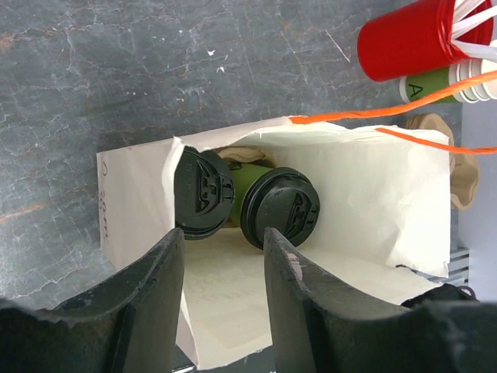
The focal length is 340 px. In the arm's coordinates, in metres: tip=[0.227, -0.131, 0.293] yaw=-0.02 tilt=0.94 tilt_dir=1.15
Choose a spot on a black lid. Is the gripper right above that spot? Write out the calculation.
Black lid: pixel (281, 202)
Going straight down, the gripper lands at: (109, 199)
Offset right in the image ~ 0.142 m
Offset up in the image ~ -0.001 m
Image right, in the arm's axes = (cos(yaw), sin(yaw)) = (cos(-0.02), sin(-0.02)) = (1.000, -0.020)
Image up, in the arm's axes = (-sin(yaw), cos(yaw)) = (0.020, 1.000)
Move = offset right * image right + offset up * image up = 0.142 * (1.000, -0.020) + (-0.001) * (0.020, 1.000) = (0.142, -0.004) m
Target = tip + move = (0.227, -0.131) + (0.142, -0.004) = (0.369, -0.135) m
Distance to move = sqrt(0.142**2 + (-0.004)**2) = 0.142 m
Lined up (within 0.02 m)? 0.142 >= 0.02, so no
